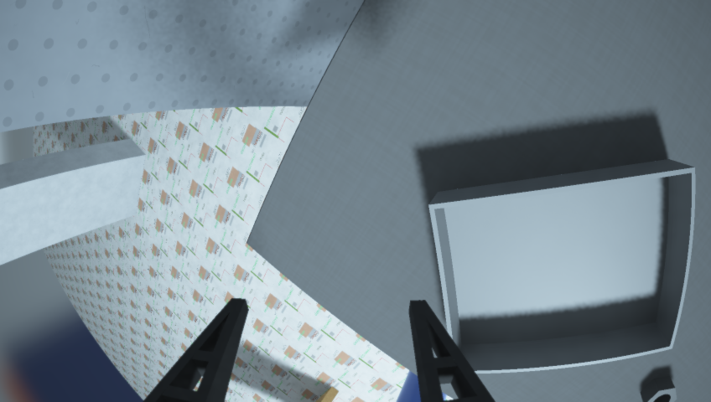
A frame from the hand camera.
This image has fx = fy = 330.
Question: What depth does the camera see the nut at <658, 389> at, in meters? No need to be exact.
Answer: Looks like 0.16 meters.

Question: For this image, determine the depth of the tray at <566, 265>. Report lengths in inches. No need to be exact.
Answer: Close to 8 inches.

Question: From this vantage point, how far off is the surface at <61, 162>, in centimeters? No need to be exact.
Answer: Looks like 121 centimeters.

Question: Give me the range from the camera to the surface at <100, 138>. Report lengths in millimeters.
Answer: About 1888 millimeters from the camera.

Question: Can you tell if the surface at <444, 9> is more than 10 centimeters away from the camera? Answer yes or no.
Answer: Yes

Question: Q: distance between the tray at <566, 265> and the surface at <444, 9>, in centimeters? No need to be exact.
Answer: 19 centimeters

